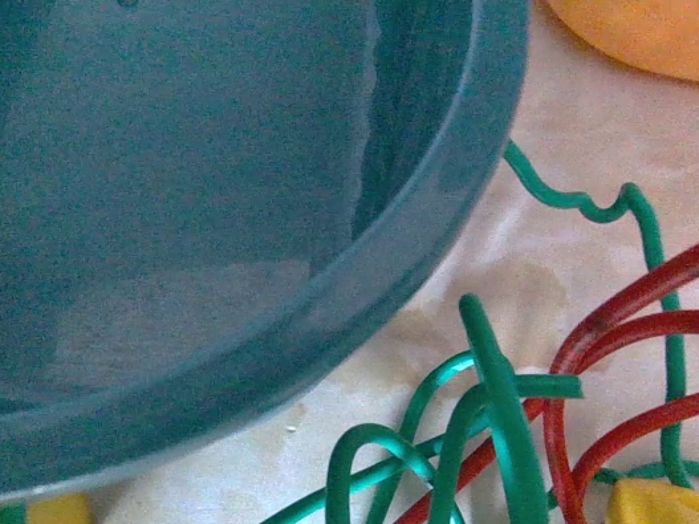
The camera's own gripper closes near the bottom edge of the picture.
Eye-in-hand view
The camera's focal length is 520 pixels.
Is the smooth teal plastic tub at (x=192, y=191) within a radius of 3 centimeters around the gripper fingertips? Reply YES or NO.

NO

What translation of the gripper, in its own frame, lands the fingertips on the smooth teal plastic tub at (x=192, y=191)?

3.4 centimeters left; 4.6 centimeters up; 4.6 centimeters forward

